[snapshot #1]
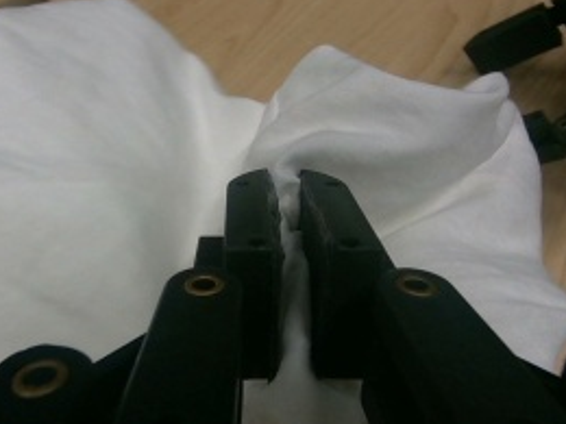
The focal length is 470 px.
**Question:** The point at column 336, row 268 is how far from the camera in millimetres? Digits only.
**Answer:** 79

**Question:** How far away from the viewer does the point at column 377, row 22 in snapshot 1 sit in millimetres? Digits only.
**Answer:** 300

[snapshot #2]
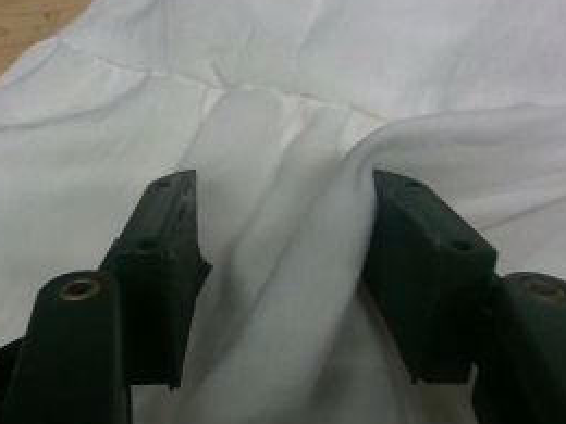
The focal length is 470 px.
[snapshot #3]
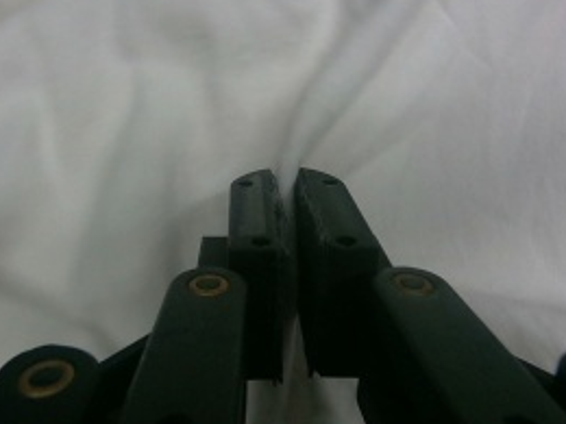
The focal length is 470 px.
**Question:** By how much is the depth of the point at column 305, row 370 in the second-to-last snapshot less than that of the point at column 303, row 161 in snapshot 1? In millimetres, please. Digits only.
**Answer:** 44

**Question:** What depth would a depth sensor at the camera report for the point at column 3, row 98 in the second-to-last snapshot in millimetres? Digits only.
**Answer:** 137

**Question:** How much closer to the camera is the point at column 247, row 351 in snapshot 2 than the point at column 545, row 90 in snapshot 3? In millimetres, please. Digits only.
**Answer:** 58

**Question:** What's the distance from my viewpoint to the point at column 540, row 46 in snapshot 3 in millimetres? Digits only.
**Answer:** 155

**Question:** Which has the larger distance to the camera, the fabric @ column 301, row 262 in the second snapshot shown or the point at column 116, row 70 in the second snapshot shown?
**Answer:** point at column 116, row 70 in the second snapshot shown

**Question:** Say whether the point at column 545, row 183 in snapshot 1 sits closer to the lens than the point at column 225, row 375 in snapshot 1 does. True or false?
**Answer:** False.

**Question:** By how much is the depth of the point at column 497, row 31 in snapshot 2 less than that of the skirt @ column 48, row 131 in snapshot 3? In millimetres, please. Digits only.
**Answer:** 25

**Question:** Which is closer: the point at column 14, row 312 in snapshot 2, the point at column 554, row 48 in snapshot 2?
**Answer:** point at column 14, row 312 in snapshot 2

